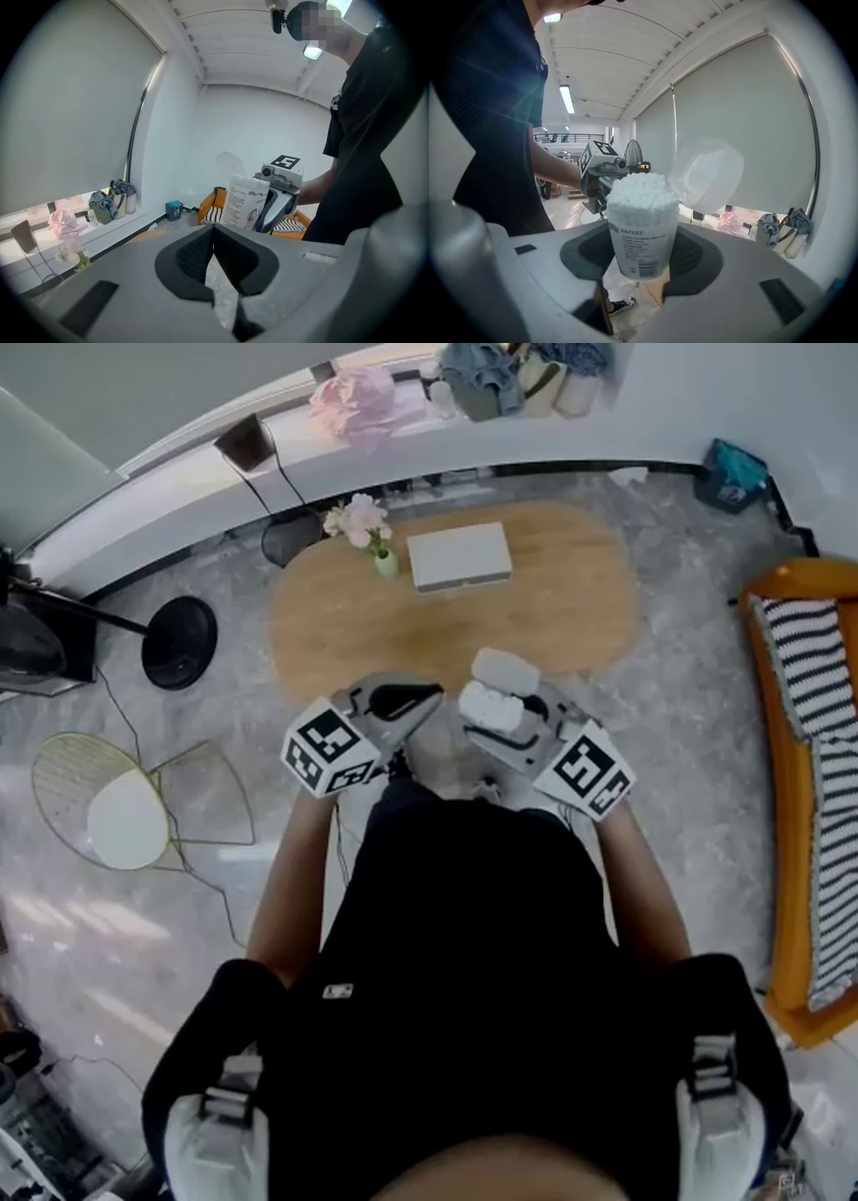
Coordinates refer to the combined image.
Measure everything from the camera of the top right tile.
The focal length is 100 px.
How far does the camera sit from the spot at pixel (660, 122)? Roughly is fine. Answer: 1.99 m
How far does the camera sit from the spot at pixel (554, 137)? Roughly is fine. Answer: 5.15 m
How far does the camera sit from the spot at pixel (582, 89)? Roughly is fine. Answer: 1.78 m
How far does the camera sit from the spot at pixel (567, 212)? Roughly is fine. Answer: 1.88 m
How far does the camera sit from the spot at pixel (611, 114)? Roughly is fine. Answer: 3.25 m
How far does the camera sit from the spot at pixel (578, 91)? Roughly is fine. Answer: 1.81 m
